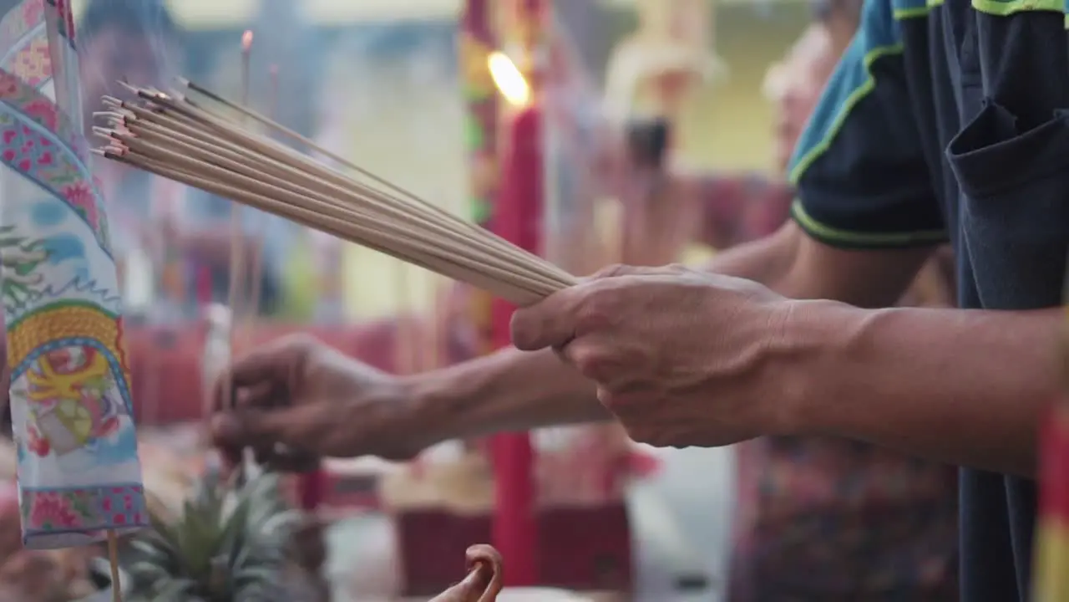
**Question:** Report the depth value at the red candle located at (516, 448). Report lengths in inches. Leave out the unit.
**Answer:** 39.1

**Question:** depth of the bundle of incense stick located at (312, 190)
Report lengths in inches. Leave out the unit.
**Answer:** 29.5

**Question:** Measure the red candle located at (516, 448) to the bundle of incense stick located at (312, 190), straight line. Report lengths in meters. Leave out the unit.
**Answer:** 0.299

